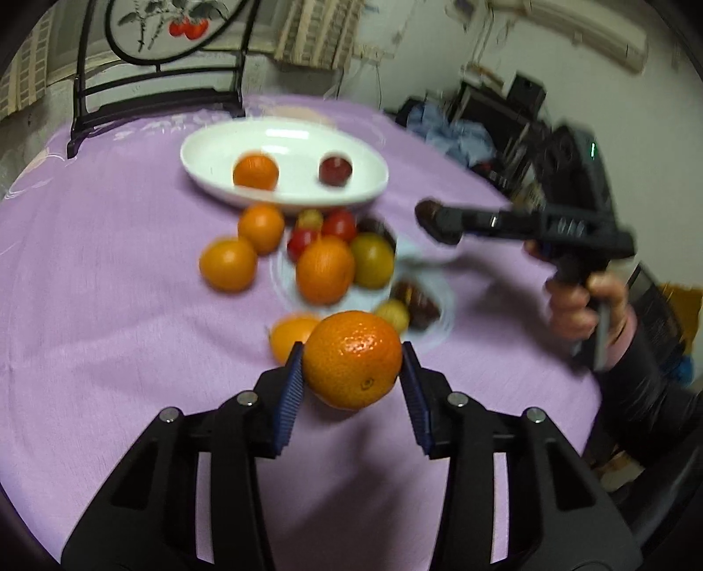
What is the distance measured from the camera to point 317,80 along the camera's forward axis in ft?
3.31

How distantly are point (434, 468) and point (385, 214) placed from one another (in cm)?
26.1

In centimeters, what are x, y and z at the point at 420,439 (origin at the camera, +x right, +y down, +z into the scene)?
(2.1, 4.9, 7.1)

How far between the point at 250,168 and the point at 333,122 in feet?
1.21

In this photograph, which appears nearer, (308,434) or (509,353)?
(308,434)

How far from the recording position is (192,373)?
5.00 inches

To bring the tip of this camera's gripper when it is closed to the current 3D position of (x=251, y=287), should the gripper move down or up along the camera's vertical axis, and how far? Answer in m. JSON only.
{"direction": "up", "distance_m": 0.028}

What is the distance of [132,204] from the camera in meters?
0.20

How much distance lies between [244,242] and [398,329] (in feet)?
0.39

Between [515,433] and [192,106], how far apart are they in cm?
63.0

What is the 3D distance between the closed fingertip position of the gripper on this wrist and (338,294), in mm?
57

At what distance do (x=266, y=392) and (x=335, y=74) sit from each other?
138.8 centimetres

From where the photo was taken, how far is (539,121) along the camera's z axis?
989 millimetres

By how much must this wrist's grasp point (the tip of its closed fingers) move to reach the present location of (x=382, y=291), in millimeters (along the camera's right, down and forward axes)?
(25, -24, 88)

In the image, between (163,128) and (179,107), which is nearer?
(163,128)

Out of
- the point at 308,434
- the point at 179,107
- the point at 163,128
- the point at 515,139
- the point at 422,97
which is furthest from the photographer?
the point at 422,97

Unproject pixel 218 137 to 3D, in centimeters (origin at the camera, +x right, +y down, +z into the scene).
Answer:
(-18.1, -19.2, 29.8)

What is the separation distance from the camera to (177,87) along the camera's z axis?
0.69 metres

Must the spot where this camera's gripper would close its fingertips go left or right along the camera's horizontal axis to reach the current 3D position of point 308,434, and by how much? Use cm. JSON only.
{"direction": "left", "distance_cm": 2.3}

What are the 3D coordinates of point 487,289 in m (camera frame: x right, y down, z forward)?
(0.147, 0.012, 0.264)

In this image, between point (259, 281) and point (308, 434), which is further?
point (259, 281)

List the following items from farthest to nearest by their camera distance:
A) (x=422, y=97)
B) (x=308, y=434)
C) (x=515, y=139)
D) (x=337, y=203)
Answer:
(x=422, y=97) → (x=515, y=139) → (x=337, y=203) → (x=308, y=434)

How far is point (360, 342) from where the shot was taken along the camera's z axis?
0.327ft

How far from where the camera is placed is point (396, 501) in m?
0.11

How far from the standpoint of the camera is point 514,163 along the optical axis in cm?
114.2

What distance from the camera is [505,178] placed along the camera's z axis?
41.55 inches

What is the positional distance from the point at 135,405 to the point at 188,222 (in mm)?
162
